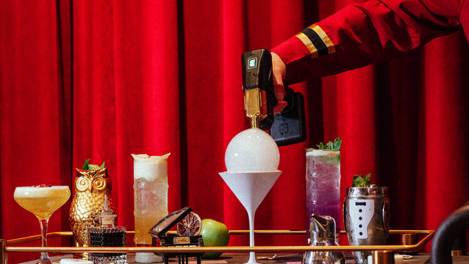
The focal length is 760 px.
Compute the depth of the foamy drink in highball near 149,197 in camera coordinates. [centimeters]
133.1 cm.
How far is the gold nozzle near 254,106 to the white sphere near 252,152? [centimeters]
9.4 cm.
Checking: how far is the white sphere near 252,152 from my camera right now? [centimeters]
111.6 cm.
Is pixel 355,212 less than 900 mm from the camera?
No.
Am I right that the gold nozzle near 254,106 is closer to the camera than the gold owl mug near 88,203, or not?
Yes.
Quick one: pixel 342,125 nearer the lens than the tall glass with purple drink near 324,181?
No.
